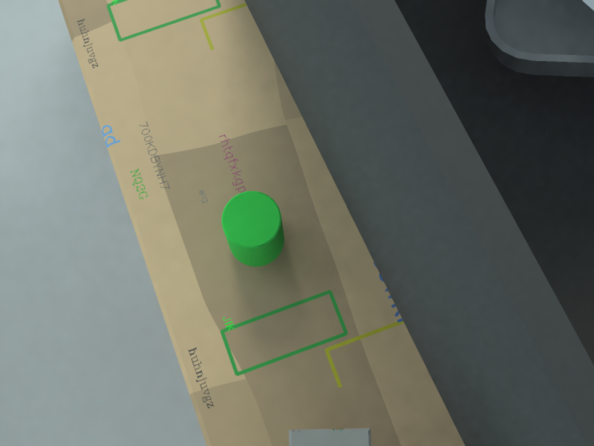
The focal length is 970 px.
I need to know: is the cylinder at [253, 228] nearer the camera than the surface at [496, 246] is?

No.

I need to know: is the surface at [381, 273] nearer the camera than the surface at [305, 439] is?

No.

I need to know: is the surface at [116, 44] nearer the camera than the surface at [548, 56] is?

No.

